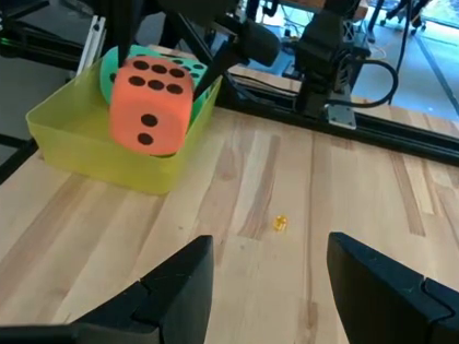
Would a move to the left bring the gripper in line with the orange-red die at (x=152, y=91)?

Yep

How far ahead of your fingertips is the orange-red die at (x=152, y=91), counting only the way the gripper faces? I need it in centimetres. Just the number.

27

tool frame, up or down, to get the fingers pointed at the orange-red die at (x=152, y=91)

up

